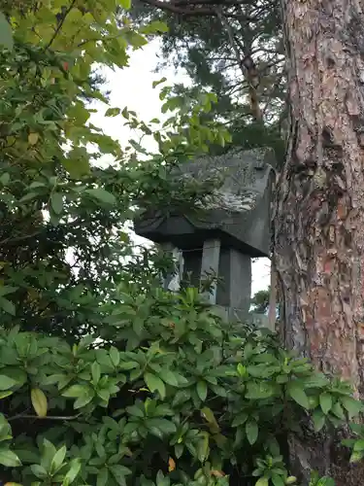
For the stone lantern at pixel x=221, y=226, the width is 1.9 ft.
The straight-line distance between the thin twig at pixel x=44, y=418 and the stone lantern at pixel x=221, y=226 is 6.7 ft.
